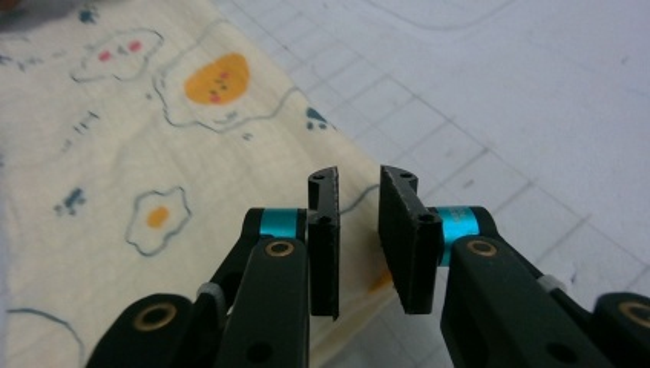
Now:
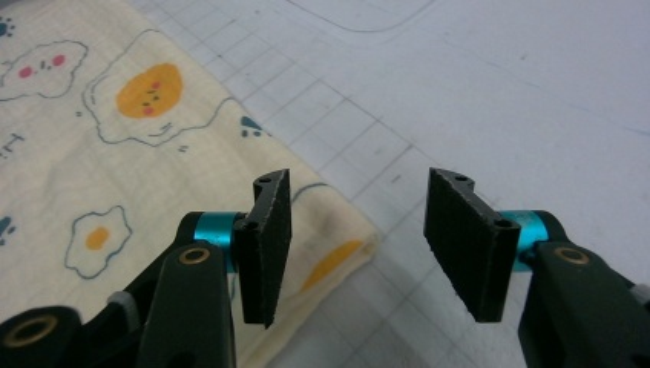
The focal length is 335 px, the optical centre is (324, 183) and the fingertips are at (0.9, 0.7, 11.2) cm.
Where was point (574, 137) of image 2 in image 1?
out of view
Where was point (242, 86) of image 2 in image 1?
[308, 78]
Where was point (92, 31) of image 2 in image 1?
[168, 22]
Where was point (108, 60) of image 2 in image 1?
[180, 49]
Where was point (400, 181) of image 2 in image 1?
[473, 187]
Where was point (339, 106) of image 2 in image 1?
[408, 103]
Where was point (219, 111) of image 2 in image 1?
[285, 101]
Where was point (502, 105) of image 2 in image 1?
[595, 111]
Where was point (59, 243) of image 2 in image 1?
[122, 218]
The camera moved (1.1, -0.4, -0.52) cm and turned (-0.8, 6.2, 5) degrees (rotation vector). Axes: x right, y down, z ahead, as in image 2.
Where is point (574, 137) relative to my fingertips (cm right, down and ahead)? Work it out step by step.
Match in image 1: out of view, so can't triangulate
Depth ≈ 13.0 cm
Right of the camera = (x − centre x) × depth / focal length = (574 − 324) × 13.0 / 335 = 9.7 cm
Down from the camera = (y − centre y) × depth / focal length = (137 − 183) × 13.0 / 335 = -1.8 cm
From the fingertips = (right, down, depth) − fingertips = (9.7, -1.8, 13.0) − (0.9, 0.7, 11.2) = (8.8, -2.5, 1.8) cm
Between the fingers? no
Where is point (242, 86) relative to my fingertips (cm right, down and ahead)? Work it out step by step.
Match in image 1: (308, 78)
Lens distortion: small
With the camera's turn undone = (308, 78) rotated by (0.8, -6.2, -5) degrees = (262, 75)
Parallax in x = 262 − 242 = 20 px
Pixels from centre = 262 − 324 = -62 px
Depth = (focal length × move right − pixels from centre × move ahead) / parallax = (335 × 1.1 − (-62) × (-0.52)) / 20 = (368.5 − 32.24) / 20 = 336.26 / 20 = 16.8 cm
Right of the camera = (x − centre x) × depth / focal length = (242 − 324) × 16.8 / 335 = -4.1 cm
Down from the camera = (y − centre y) × depth / focal length = (86 − 183) × 16.8 / 335 = -4.9 cm
From the fingertips = (right, down, depth) − fingertips = (-4.1, -4.9, 16.8) − (0.9, 0.7, 11.2) = (-5.0, -5.6, 5.6) cm
Between the fingers? no
